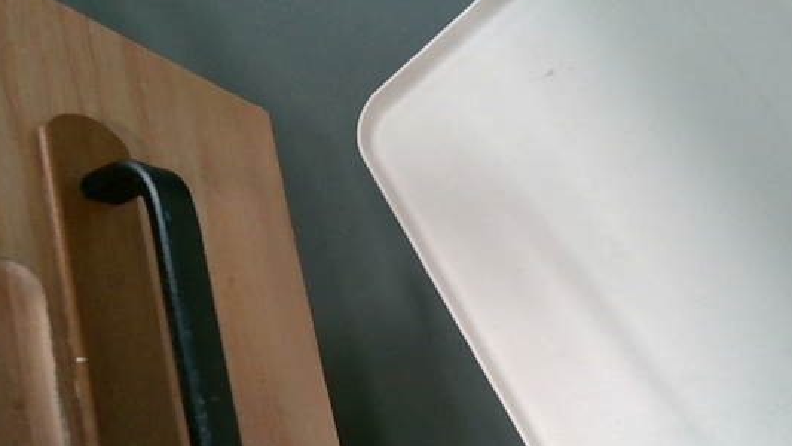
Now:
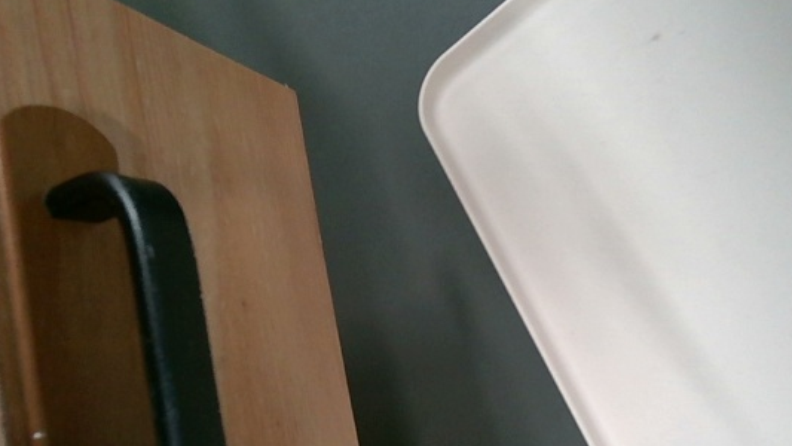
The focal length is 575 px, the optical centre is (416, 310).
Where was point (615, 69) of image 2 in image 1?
[519, 99]
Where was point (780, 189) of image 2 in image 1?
[655, 194]
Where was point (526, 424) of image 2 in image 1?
[461, 409]
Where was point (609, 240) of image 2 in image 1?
[522, 243]
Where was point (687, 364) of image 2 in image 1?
[591, 347]
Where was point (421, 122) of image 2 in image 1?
[359, 150]
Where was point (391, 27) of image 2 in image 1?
[331, 68]
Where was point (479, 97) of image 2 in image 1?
[408, 126]
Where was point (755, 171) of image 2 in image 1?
[635, 180]
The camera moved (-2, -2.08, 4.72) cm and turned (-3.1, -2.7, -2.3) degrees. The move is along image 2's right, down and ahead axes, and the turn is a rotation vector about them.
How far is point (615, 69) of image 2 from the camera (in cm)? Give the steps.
Match in image 1: (519, 99)
Lens distortion: small
Without the rotation = (519, 99) rotated by (3.1, 2.7, 2.3) degrees = (559, 66)
Disparity in x = 559 − 615 = -56 px
Pixels from centre = 559 − 416 = 143 px
Depth = (focal length × move right − pixels from centre × move ahead) / disparity = (575 × (-2) − 143 × 4.72) / (-56) = (-1150 − 674.96) / (-56) = -1824.96 / (-56) = 32.6 cm
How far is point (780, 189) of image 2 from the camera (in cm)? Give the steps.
Match in image 1: (655, 194)
Lens distortion: small
Without the rotation = (655, 194) rotated by (3.1, 2.7, 2.3) degrees = (696, 169)
Disparity in x = 696 − 780 = -84 px
Pixels from centre = 696 − 416 = 280 px
Depth = (focal length × move right − pixels from centre × move ahead) / disparity = (575 × (-2) − 280 × 4.72) / (-84) = (-1150 − 1321.6) / (-84) = -2471.6 / (-84) = 29.4 cm
